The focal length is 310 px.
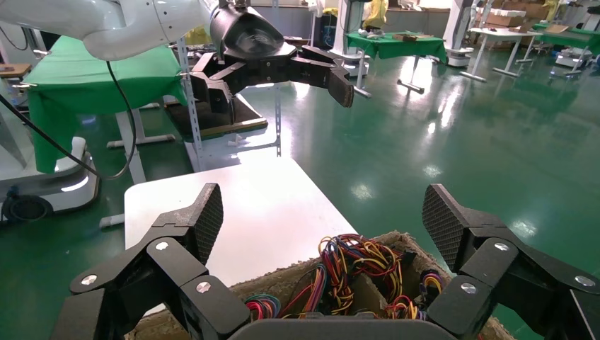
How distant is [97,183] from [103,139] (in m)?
0.791

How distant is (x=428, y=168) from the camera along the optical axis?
94.86 inches

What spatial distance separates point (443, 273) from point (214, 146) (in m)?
1.671

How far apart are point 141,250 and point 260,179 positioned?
3.107 feet

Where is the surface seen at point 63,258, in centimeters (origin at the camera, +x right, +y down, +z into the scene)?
(-126.6, 45.3, 162.1)

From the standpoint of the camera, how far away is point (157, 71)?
1367mm

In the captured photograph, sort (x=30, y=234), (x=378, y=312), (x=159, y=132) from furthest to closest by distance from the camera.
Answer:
(x=159, y=132) → (x=30, y=234) → (x=378, y=312)

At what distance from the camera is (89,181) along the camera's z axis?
193.1 cm

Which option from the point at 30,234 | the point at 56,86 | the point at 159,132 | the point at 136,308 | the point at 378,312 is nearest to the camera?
the point at 136,308

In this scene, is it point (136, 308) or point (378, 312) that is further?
point (378, 312)

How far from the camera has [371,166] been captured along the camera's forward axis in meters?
2.430

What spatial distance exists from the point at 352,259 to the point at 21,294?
5.876 ft

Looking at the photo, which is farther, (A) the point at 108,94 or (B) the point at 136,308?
(A) the point at 108,94

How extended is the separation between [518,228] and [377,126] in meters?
1.520

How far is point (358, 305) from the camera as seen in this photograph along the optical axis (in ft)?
1.393

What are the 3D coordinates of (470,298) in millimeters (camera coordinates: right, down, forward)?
(41, 30, 74)

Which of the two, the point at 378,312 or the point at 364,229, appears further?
the point at 364,229

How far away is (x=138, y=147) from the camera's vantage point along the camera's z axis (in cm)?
259.7

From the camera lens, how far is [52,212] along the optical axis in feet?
6.077

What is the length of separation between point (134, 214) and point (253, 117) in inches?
45.92

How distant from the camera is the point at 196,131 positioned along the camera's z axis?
1658 millimetres

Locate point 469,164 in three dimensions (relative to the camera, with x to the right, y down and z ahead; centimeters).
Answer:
(134.7, -7.1, 246.9)

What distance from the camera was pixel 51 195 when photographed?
1810 millimetres
